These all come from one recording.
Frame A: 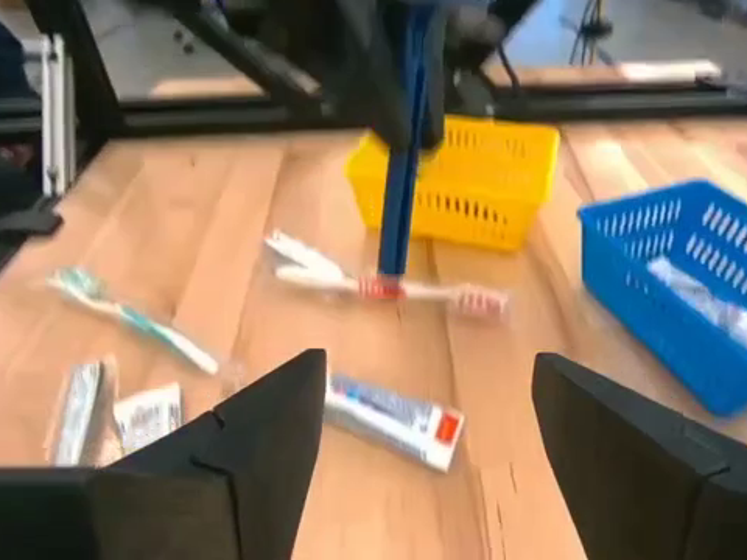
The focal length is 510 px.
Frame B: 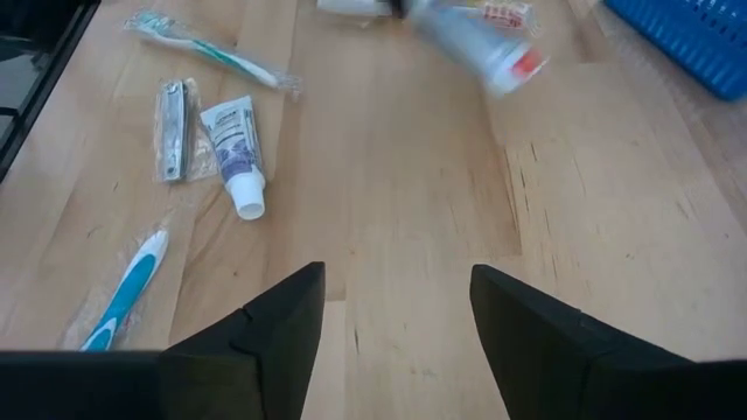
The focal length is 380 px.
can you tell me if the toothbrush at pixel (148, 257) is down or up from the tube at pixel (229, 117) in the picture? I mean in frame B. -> down
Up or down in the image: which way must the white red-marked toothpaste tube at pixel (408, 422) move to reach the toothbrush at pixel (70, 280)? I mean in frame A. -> up
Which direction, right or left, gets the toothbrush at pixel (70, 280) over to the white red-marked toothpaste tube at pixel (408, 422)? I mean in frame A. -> right
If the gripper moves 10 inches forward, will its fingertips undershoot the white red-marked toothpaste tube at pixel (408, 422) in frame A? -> nope
